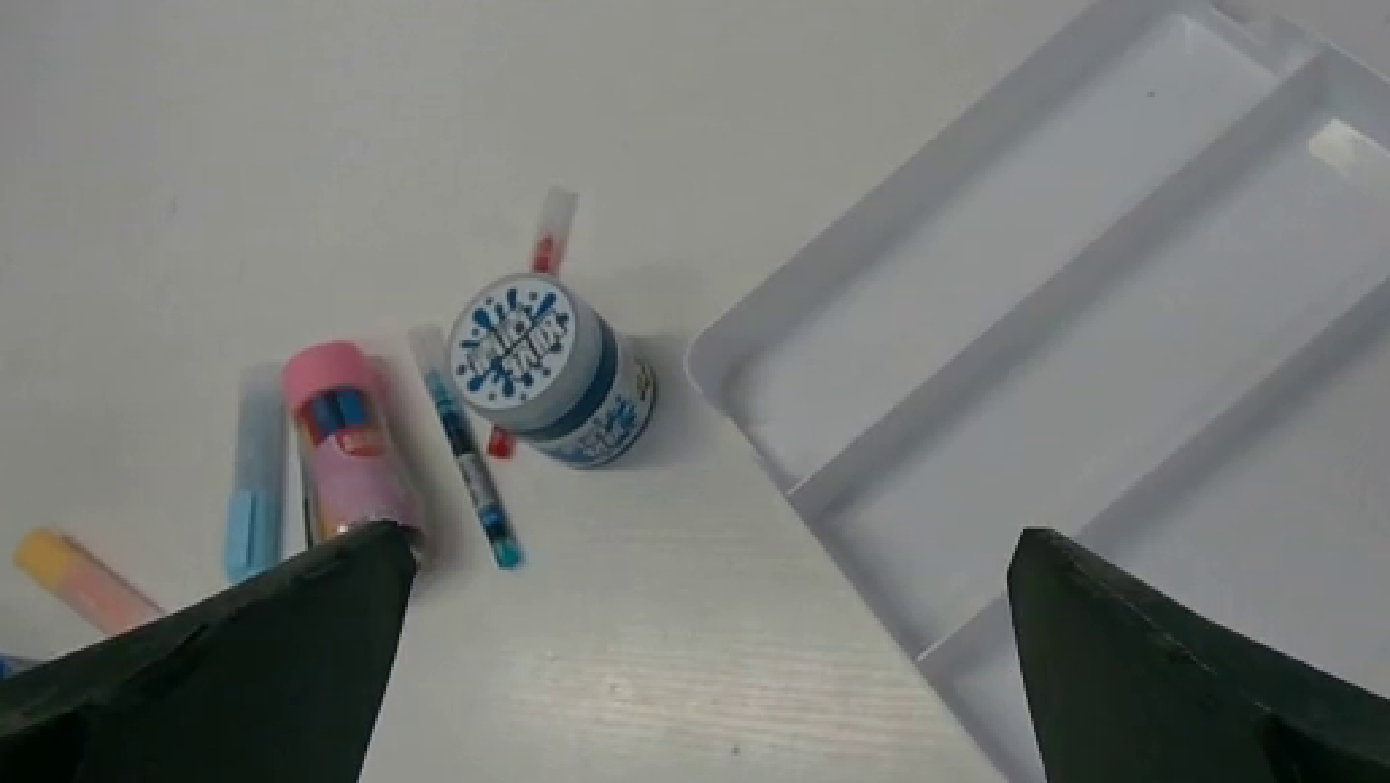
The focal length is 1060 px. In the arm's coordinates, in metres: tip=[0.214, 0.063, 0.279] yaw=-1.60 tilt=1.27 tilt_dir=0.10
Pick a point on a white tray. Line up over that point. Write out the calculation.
White tray: at (1202, 309)
Where the gripper would land: (1007, 727)
Offset right in the picture ~ 0.086 m
Offset up in the picture ~ 0.151 m
Picture right, in the arm's axes = (cos(yaw), sin(yaw)) = (cos(-1.60), sin(-1.60)) = (-0.029, -1.000)
Picture up, in the arm's axes = (-sin(yaw), cos(yaw)) = (1.000, -0.029)
Move = offset right * picture right + offset up * picture up = 0.086 * (-0.029, -1.000) + 0.151 * (1.000, -0.029) = (0.149, -0.090) m
Target = tip + move = (0.214, 0.063) + (0.149, -0.090) = (0.363, -0.027) m
Distance to move = sqrt(0.149**2 + (-0.090)**2) = 0.174 m
Already lined up (within 0.02 m)? 0.174 >= 0.02, so no
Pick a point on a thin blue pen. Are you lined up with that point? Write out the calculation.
Thin blue pen: at (479, 471)
Where the gripper would land: (1007, 727)
Offset right in the picture ~ -0.231 m
Offset up in the picture ~ 0.120 m
Picture right, in the arm's axes = (cos(yaw), sin(yaw)) = (cos(-1.60), sin(-1.60)) = (-0.029, -1.000)
Picture up, in the arm's axes = (-sin(yaw), cos(yaw)) = (1.000, -0.029)
Move = offset right * picture right + offset up * picture up = -0.231 * (-0.029, -1.000) + 0.120 * (1.000, -0.029) = (0.127, 0.228) m
Target = tip + move = (0.214, 0.063) + (0.127, 0.228) = (0.341, 0.291) m
Distance to move = sqrt(0.127**2 + 0.228**2) = 0.261 m
Lined up (within 0.02 m)? 0.261 >= 0.02, so no
